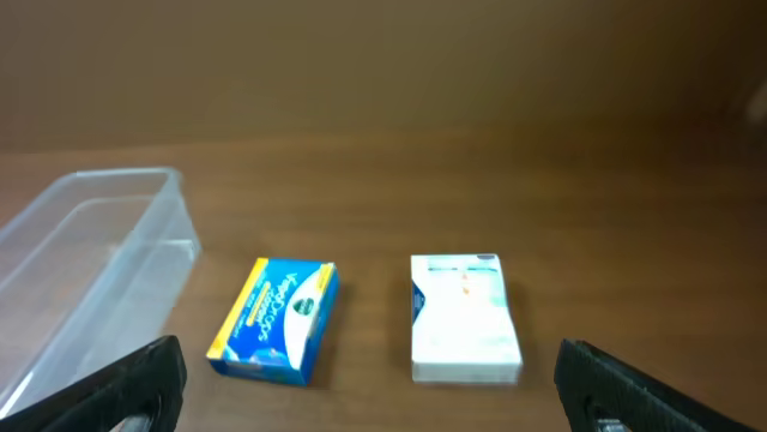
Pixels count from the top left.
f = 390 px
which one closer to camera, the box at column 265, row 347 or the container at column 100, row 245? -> The box.
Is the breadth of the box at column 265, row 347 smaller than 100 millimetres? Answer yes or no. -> Yes.
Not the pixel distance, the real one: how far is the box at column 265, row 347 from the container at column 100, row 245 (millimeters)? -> 288 millimetres.
